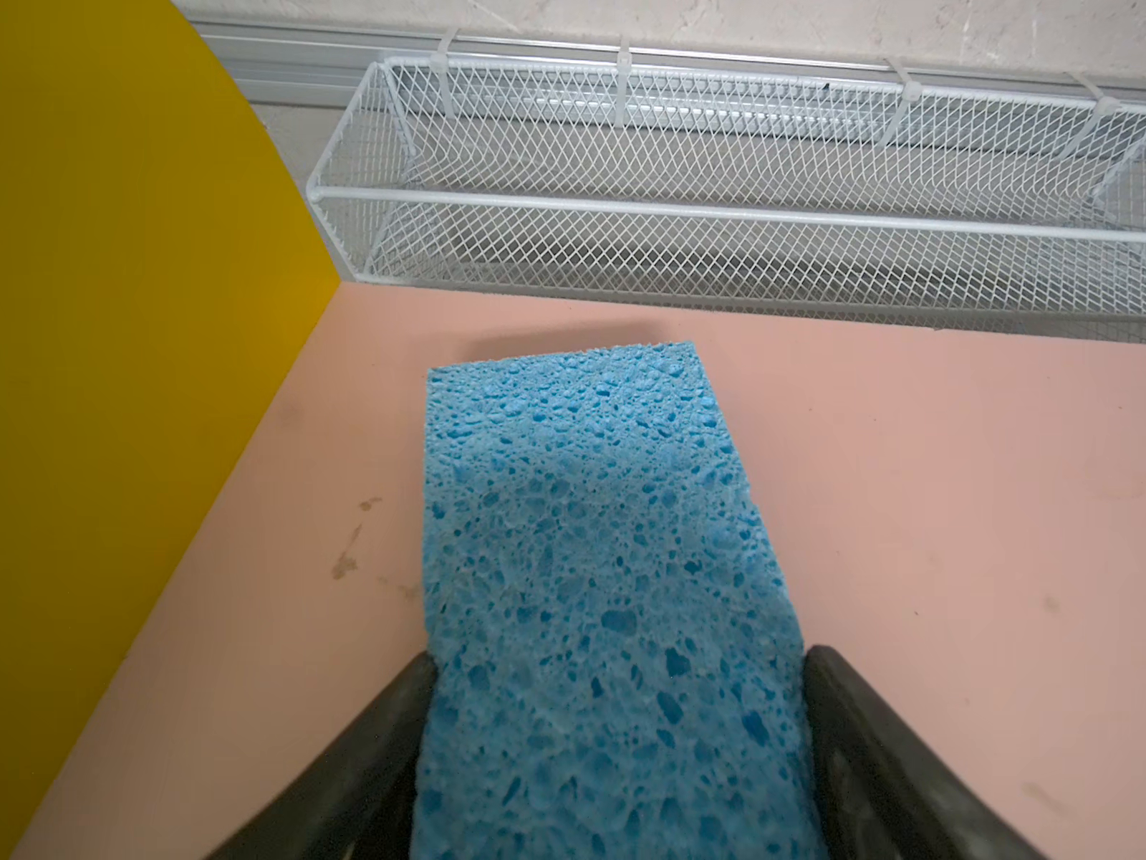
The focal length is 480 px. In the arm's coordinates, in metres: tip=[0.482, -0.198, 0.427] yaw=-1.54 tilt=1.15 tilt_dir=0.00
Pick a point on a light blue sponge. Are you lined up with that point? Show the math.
Light blue sponge: pixel (593, 522)
Where the gripper would land if lowered vertically: (622, 686)
Offset right in the image ~ -0.007 m
Offset up in the image ~ 0.024 m
Image right, in the arm's axes = (cos(yaw), sin(yaw)) = (cos(-1.54), sin(-1.54)) = (0.031, -1.000)
Image up, in the arm's axes = (-sin(yaw), cos(yaw)) = (1.000, 0.031)
Move = offset right * image right + offset up * image up = -0.007 * (0.031, -1.000) + 0.024 * (1.000, 0.031) = (0.024, 0.008) m
Goal = tip + move = (0.482, -0.198) + (0.024, 0.008) = (0.506, -0.190) m
Length of the move = sqrt(0.024**2 + 0.008**2) = 0.025 m
Lined up (within 0.02 m)? 0.025 >= 0.02, so no
